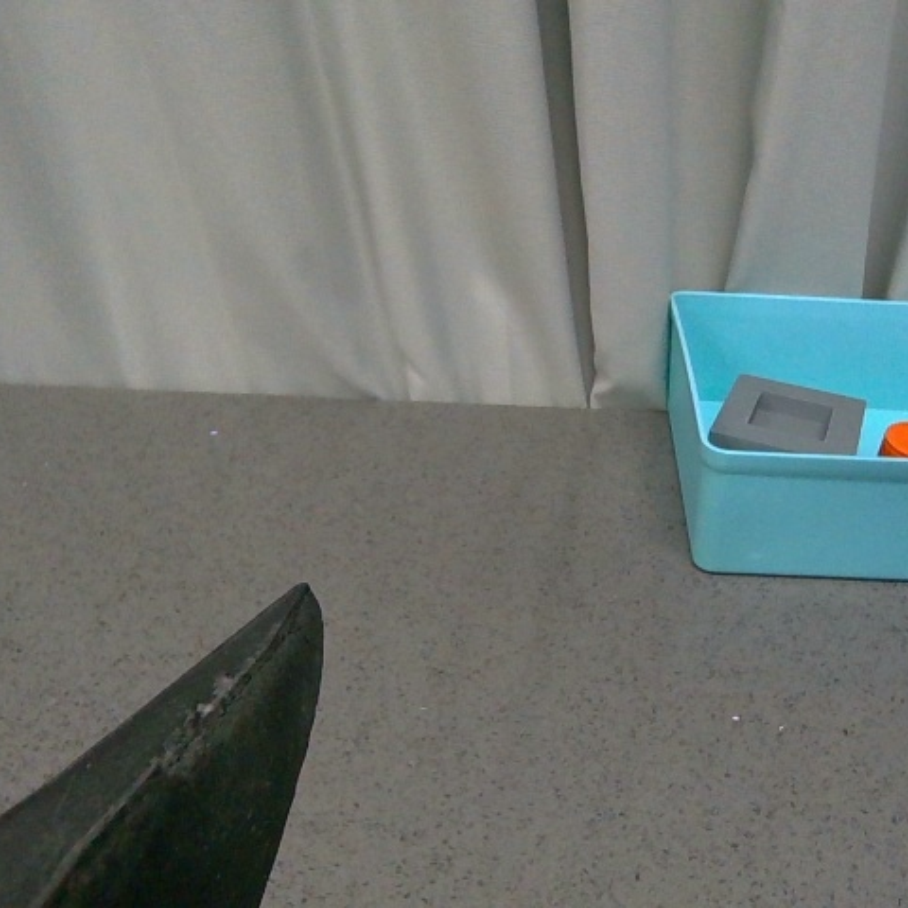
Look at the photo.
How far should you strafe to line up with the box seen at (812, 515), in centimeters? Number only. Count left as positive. -14.4
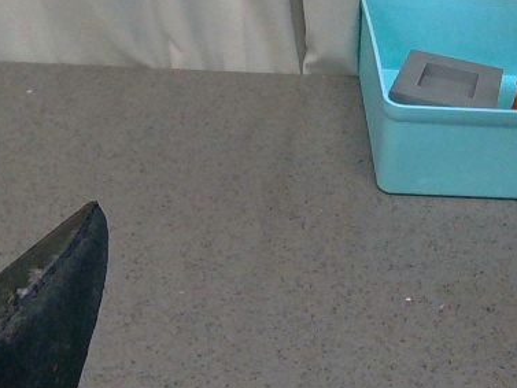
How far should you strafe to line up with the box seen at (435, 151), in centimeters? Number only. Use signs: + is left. -12.1
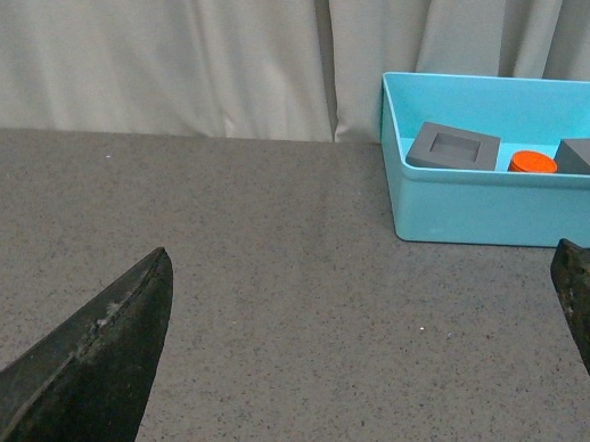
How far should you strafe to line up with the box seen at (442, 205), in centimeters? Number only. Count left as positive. -11.9
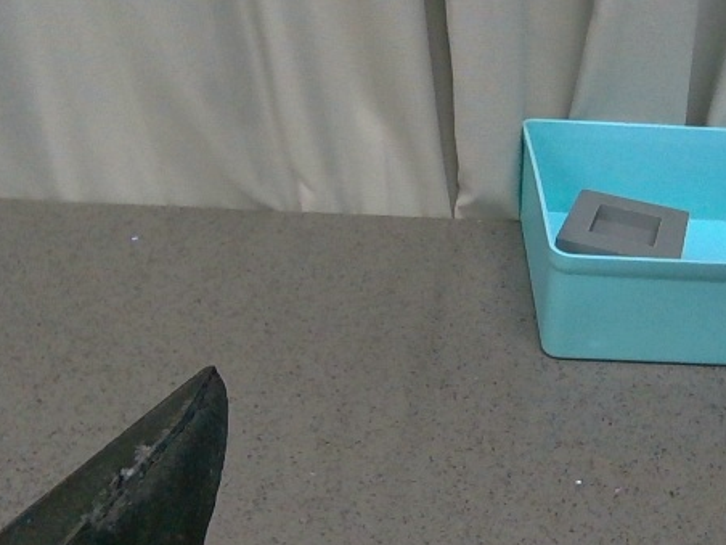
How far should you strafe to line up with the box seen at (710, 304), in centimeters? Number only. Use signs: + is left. -18.9
